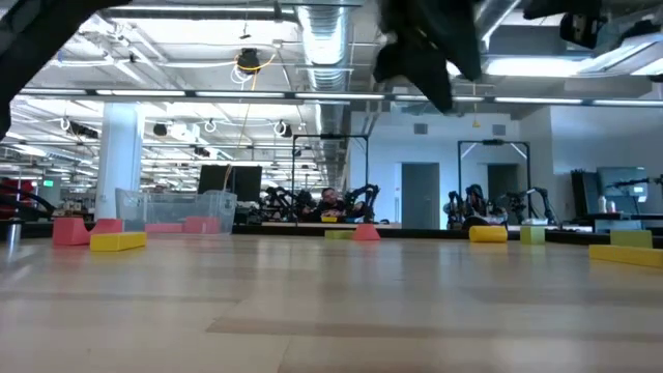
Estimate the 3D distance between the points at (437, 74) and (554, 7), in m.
0.203
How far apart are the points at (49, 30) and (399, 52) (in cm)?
36.6
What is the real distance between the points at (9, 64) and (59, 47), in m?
0.049
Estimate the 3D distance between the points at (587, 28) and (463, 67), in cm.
32.8
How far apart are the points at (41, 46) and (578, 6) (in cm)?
59.9
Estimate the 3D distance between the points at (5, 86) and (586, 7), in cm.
65.8
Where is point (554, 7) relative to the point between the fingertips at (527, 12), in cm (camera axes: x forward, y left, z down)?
-0.9, -2.6, -0.1
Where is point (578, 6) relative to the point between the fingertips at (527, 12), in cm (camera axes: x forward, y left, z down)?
-0.8, -5.4, -0.3
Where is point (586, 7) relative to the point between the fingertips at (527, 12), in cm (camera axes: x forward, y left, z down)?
-0.7, -6.4, -0.2
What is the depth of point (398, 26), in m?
0.303
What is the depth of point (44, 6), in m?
0.340
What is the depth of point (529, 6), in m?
0.392
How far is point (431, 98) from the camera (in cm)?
31.0
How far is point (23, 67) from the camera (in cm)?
36.6
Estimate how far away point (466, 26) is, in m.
0.246
